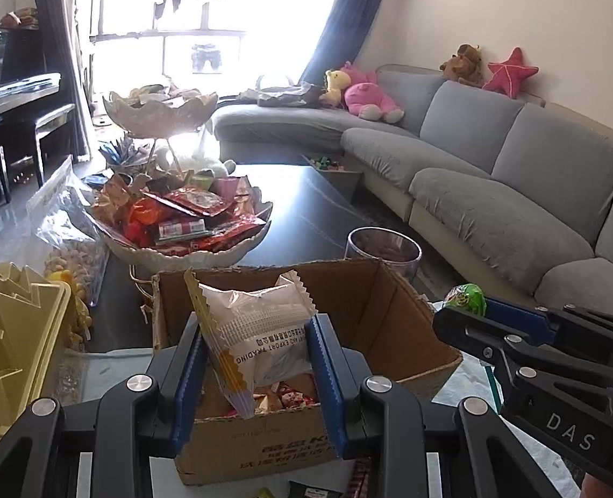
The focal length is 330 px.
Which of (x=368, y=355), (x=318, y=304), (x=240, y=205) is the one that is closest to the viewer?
(x=318, y=304)

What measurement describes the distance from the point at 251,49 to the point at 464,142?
2.984m

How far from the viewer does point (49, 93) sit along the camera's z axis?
4.906 ft

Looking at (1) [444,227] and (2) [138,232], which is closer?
(2) [138,232]

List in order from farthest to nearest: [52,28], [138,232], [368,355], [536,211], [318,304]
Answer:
1. [52,28]
2. [536,211]
3. [138,232]
4. [368,355]
5. [318,304]

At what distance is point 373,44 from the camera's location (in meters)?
2.519

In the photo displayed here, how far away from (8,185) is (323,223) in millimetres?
1940

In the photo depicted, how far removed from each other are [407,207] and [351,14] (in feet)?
6.459

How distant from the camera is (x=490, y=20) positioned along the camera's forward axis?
156.7cm

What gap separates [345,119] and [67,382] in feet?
6.599

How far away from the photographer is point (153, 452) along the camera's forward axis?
0.059 metres

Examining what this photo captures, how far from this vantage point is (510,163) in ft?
4.628

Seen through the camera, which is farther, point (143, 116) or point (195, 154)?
point (195, 154)

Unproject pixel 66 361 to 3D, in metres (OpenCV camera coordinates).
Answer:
(-0.246, 0.123, 0.265)

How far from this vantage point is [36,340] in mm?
216

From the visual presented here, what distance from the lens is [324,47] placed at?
7.782 ft

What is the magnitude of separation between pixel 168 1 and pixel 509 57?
114.43 inches

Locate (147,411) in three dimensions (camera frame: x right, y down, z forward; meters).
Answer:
(-0.036, 0.040, 0.066)

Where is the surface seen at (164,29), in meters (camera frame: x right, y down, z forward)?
(-1.594, -2.625, 3.033)

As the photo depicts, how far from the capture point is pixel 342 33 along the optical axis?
7.702 feet

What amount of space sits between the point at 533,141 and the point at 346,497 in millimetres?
1706

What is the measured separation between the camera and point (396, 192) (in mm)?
1479
